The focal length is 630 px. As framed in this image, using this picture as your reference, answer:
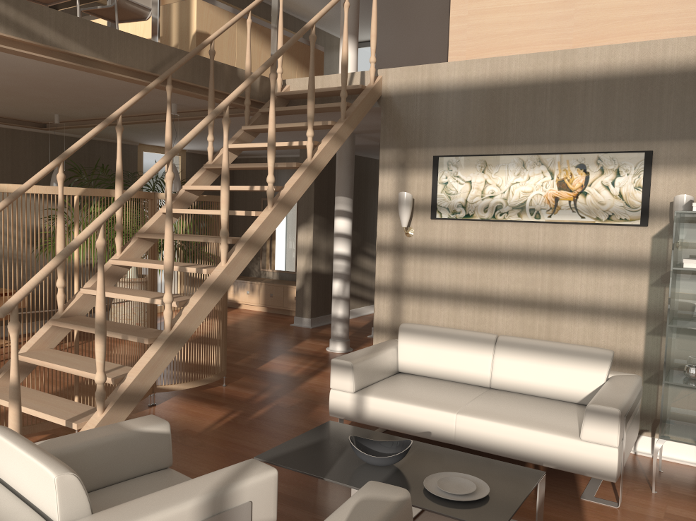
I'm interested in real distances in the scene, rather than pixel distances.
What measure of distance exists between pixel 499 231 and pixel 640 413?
1.55 meters

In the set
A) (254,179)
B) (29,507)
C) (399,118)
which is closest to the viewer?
(29,507)

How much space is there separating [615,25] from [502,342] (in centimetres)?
231

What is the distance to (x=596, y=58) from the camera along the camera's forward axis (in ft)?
13.8

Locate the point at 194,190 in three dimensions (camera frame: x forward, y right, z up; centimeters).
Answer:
(464, -114, 52)

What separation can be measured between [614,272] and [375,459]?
224cm

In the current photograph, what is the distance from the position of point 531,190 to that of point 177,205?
2.54m

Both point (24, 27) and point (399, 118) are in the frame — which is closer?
point (24, 27)

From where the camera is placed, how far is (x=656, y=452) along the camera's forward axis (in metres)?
3.54

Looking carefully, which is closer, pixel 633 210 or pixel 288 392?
pixel 633 210

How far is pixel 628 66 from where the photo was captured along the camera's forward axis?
13.5 ft

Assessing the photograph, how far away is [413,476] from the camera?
117 inches

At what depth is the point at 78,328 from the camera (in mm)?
3564

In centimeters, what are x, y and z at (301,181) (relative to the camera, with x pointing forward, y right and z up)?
(420, -31, 53)

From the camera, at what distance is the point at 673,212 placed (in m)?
4.02

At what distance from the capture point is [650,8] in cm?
421

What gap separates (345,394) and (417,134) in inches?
83.5

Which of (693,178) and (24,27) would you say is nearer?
(24,27)

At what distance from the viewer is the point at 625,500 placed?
11.4ft

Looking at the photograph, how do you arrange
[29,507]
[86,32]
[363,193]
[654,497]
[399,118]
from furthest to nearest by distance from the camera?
[363,193] > [399,118] > [86,32] > [654,497] > [29,507]

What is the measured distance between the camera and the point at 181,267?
146 inches

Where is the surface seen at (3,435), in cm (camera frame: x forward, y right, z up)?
(212, -117, -60)

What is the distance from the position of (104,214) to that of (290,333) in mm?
5094
